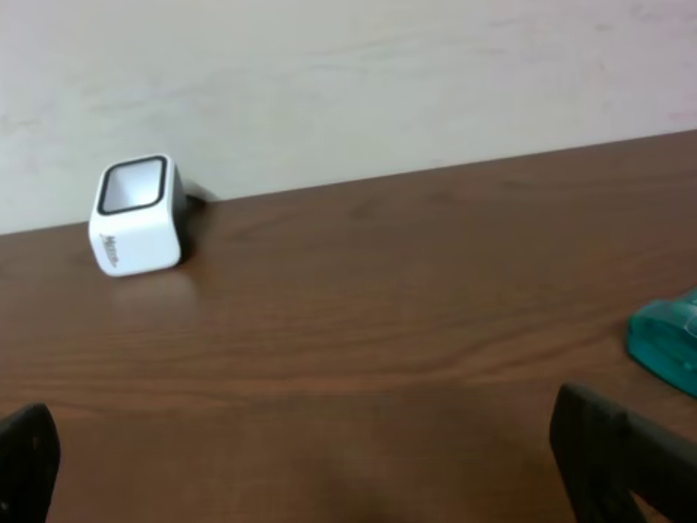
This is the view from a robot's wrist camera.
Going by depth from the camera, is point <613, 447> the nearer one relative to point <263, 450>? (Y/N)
Y
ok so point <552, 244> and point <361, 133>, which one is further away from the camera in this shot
Point <361, 133>
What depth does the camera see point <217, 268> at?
18.8in
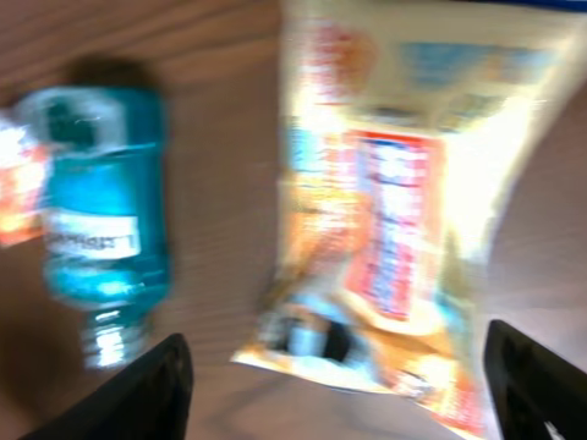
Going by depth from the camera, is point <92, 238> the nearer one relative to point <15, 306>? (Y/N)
Y
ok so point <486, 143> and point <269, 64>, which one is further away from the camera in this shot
Point <269, 64>
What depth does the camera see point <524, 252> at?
7.6in
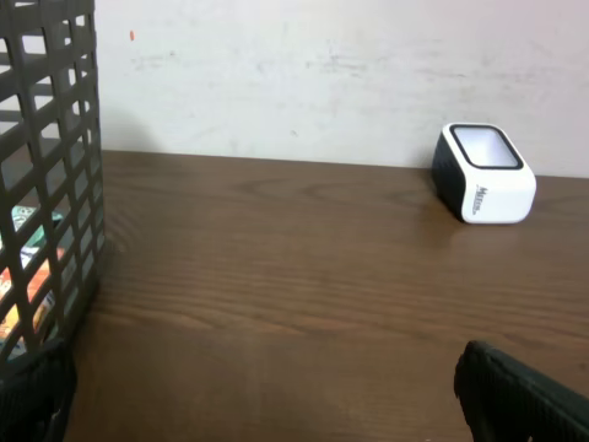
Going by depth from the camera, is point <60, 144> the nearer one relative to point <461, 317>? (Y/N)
Y
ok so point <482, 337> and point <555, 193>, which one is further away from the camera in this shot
Point <555, 193>
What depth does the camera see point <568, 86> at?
22.6in
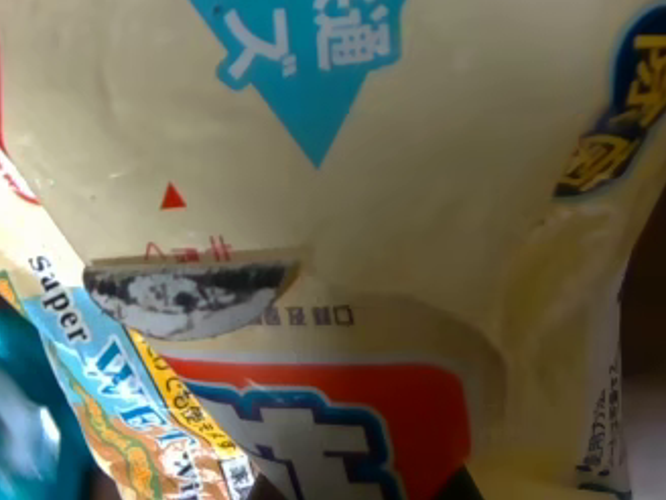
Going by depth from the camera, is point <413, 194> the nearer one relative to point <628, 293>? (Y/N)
Y
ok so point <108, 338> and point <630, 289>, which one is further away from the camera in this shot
Point <630, 289>
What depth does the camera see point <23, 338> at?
9.8in
